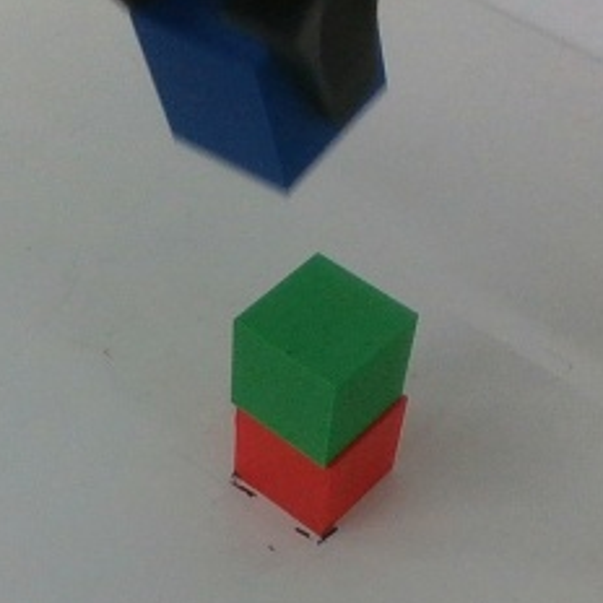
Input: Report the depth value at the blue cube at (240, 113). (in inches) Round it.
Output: 13 in
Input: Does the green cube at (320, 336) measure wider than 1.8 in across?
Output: Yes
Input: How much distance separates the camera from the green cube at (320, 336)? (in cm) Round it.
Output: 43 cm
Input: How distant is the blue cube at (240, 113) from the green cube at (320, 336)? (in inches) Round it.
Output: 5 in
